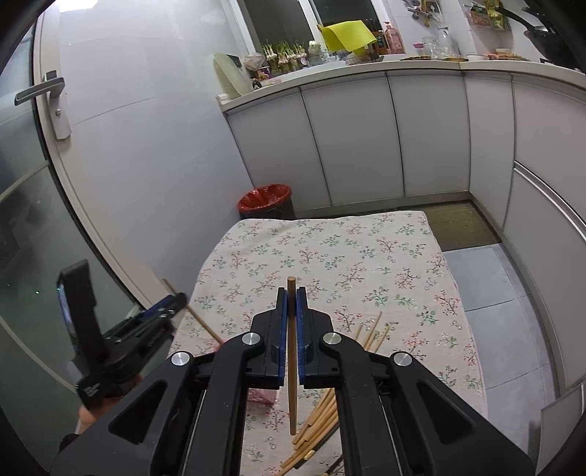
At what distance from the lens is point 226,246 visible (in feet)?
2.19

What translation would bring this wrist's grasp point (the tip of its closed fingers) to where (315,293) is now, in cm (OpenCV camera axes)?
(4.6, 8.1, 34.6)

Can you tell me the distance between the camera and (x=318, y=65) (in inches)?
47.49

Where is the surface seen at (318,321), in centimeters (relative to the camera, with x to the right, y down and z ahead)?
(1.1, 3.5, 9.2)

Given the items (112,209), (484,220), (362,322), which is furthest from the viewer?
(484,220)

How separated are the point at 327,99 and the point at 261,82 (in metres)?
0.71

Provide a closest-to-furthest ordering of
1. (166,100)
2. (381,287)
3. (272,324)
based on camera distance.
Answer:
(272,324) < (381,287) < (166,100)

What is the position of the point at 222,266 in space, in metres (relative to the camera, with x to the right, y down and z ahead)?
(-0.198, 0.077, 0.615)

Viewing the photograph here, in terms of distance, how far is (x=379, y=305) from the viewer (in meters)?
0.40

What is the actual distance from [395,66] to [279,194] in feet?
2.75

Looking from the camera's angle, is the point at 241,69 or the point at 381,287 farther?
the point at 241,69

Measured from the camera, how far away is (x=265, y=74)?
1.28 m

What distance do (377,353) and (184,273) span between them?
64.7 centimetres

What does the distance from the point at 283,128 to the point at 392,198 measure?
0.67 metres

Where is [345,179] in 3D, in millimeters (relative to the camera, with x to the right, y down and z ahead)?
(268, -305, 1105)

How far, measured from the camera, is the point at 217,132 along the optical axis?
3.084 feet

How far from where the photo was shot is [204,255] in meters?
0.82

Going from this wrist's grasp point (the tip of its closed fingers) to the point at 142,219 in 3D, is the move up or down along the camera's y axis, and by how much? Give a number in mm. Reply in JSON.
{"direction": "up", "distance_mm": 96}

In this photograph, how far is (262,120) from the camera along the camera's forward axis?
0.99 metres

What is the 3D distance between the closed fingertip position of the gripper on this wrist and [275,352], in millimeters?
58

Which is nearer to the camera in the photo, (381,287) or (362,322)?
(362,322)

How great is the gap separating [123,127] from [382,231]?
810 millimetres

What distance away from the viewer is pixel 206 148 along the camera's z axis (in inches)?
34.24

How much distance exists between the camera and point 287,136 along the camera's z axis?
1025 mm

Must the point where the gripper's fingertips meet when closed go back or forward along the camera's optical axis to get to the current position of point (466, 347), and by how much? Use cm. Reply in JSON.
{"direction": "forward", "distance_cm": 12.9}

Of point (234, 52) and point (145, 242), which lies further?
point (234, 52)

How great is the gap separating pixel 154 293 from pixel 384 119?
108.9 cm
